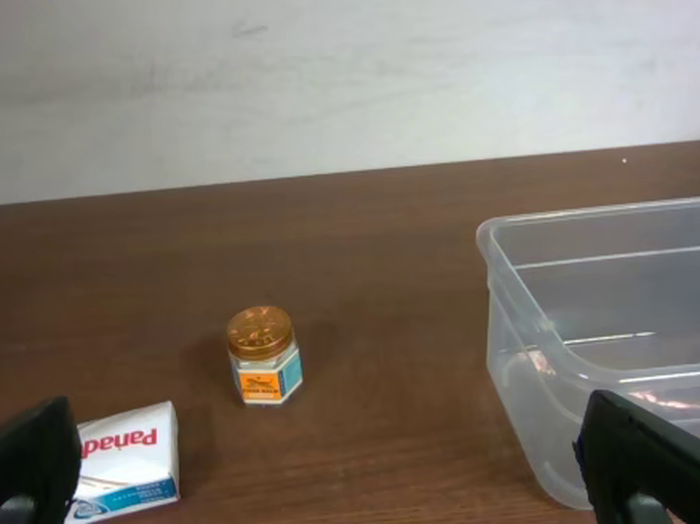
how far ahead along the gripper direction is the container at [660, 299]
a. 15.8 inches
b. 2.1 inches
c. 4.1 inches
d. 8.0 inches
d
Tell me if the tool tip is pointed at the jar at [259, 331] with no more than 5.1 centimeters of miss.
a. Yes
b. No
b
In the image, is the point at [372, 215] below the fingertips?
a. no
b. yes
a
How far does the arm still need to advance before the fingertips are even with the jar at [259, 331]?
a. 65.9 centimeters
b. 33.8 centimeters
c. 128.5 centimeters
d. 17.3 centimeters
d
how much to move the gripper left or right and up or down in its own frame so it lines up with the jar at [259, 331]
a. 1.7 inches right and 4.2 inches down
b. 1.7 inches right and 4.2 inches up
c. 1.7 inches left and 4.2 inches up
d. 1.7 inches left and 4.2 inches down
d
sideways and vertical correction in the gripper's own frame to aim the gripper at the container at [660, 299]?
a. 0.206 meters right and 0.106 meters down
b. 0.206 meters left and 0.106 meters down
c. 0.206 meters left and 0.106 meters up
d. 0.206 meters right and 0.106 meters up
a
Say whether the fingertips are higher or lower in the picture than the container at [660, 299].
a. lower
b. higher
a
